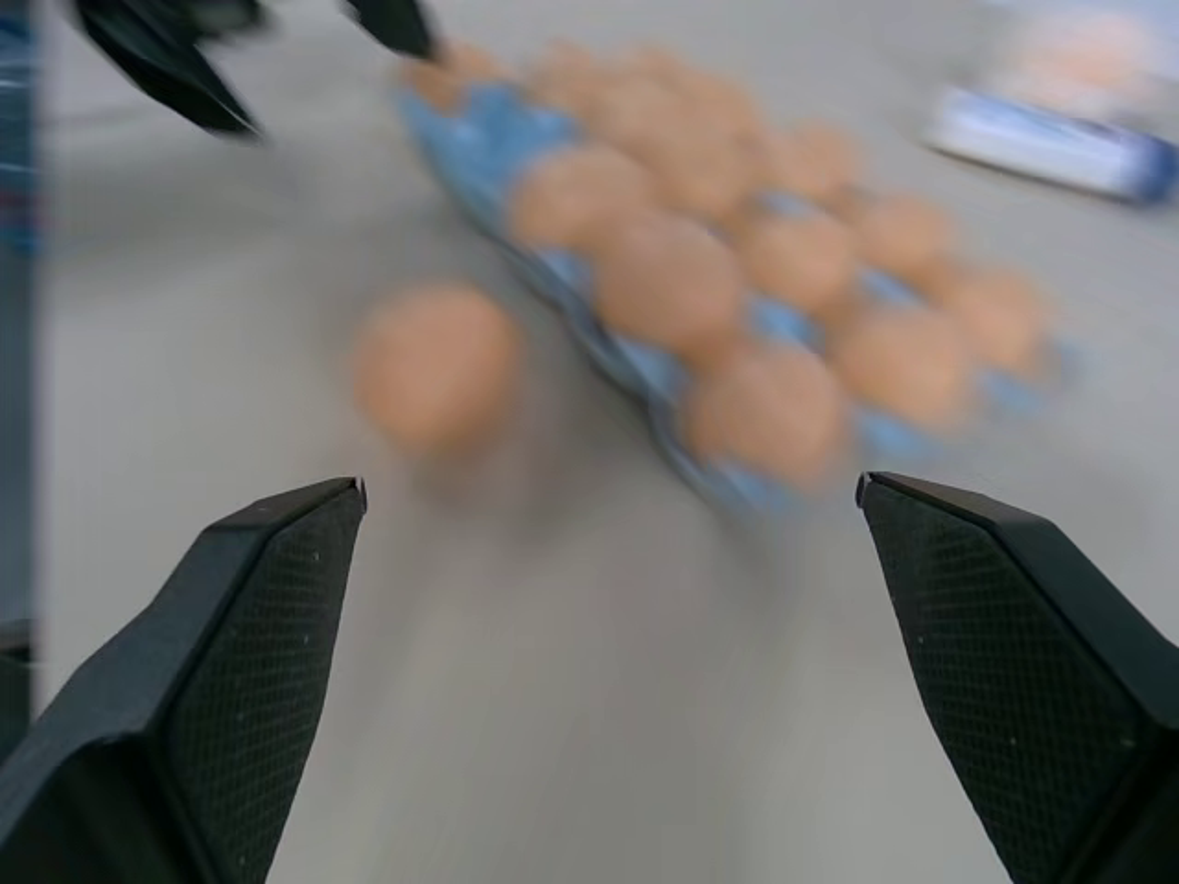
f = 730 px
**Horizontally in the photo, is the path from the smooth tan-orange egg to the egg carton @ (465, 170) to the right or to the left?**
left

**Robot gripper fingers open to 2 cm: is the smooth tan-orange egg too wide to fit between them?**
yes

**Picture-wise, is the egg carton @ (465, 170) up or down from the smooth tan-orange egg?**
up

